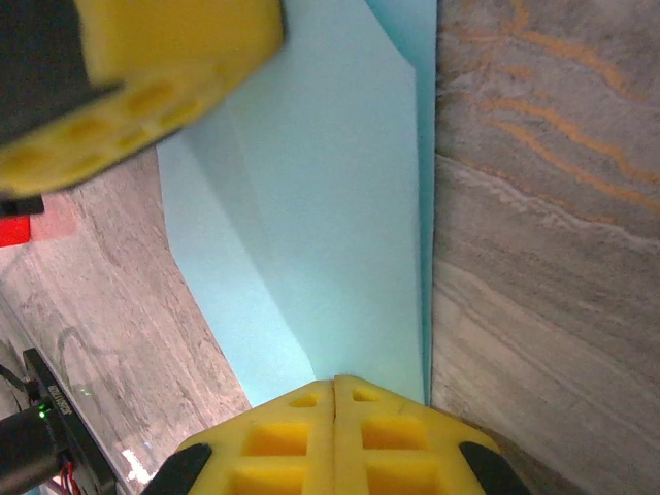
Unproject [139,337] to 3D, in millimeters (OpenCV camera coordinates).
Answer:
(-87, 41, 182)

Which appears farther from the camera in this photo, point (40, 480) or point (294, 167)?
point (40, 480)

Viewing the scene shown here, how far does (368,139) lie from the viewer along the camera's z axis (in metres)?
0.073

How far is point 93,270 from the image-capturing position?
207mm

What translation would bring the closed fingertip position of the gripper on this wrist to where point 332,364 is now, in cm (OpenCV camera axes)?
(-0.1, -0.8, 0.1)

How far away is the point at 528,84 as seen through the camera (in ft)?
0.179

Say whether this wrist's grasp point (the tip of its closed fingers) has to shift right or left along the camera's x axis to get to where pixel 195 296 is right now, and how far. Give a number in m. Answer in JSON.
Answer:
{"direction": "left", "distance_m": 0.046}

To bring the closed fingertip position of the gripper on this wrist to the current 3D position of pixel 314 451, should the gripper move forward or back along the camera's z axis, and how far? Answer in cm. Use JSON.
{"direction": "back", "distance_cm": 3.1}

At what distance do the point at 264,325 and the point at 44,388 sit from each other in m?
0.359

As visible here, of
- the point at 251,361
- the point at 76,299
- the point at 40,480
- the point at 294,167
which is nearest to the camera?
the point at 294,167

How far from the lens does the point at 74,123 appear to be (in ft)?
0.206

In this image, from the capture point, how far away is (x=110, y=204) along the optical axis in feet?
0.556

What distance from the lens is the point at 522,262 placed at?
0.061 meters

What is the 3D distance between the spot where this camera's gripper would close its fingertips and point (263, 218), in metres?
0.047

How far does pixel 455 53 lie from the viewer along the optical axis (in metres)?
0.060

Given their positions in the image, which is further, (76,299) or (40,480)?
(40,480)

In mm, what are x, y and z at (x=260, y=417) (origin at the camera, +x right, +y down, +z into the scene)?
(-13, 31, 73)

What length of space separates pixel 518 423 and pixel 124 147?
0.097 meters

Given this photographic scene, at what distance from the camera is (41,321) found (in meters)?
0.344

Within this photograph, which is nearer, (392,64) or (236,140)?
(392,64)

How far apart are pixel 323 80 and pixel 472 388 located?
2.48 inches

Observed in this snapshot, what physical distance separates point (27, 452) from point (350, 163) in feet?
1.247

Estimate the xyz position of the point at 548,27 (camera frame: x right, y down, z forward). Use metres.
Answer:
(0.028, -0.029, 0.052)

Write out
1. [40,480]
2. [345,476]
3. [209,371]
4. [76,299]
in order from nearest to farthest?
[345,476] → [209,371] → [76,299] → [40,480]

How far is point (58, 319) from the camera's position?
0.293 metres

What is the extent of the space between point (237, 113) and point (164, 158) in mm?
43
